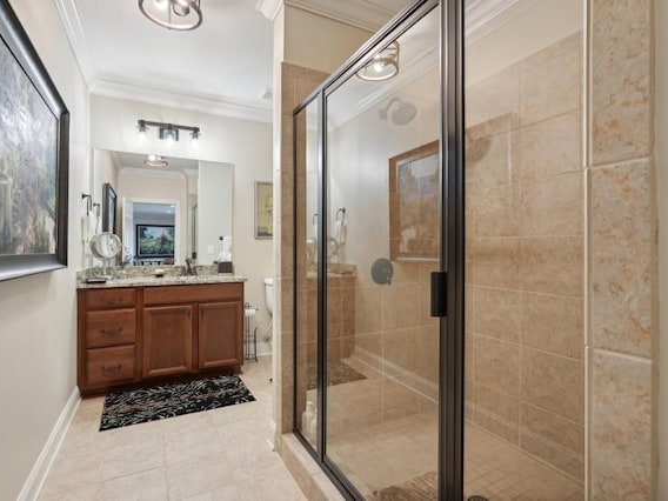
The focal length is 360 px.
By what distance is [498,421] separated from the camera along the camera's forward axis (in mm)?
1964

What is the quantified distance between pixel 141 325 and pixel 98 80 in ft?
7.01

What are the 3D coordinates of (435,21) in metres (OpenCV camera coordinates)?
(0.33, -0.74, 1.16)

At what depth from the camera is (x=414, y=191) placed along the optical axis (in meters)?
1.50

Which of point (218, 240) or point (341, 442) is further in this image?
point (218, 240)

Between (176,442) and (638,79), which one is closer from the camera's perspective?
(638,79)

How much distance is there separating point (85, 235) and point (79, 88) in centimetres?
114

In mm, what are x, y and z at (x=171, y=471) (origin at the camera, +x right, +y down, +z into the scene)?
(-848, 1147, 1843)

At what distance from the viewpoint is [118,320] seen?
109 inches

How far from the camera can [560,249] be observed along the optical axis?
1762 millimetres

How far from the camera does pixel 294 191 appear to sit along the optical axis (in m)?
2.04

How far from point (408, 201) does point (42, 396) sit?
2041 mm

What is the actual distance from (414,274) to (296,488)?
3.97ft

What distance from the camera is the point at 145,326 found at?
2842 millimetres

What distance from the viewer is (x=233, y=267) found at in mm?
3689

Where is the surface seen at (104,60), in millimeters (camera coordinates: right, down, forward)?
(-1825, -1507, 2803)

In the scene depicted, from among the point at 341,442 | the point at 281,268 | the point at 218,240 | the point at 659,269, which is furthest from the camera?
the point at 218,240

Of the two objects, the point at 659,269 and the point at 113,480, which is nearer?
the point at 659,269

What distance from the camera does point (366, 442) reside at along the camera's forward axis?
1.66 metres

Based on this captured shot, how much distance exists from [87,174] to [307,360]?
8.27ft

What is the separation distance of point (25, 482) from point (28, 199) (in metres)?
1.22

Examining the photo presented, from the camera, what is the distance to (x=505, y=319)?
2.00m

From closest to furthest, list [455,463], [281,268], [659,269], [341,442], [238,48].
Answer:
[659,269] → [455,463] → [341,442] → [281,268] → [238,48]
